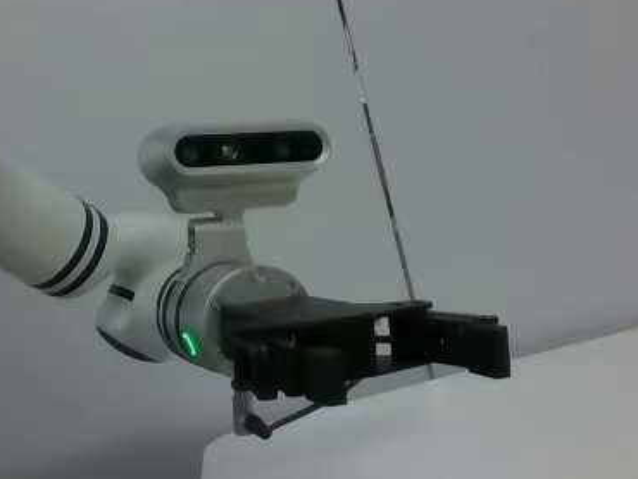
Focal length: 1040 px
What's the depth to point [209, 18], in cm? Looks like 82.0 cm.
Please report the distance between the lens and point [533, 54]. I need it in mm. 842 mm.
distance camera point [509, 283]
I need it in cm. Maybe 88.2 cm.
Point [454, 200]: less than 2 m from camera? Yes
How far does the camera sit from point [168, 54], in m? It's about 0.824 m away.
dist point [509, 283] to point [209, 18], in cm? Straight line: 33.0 cm.
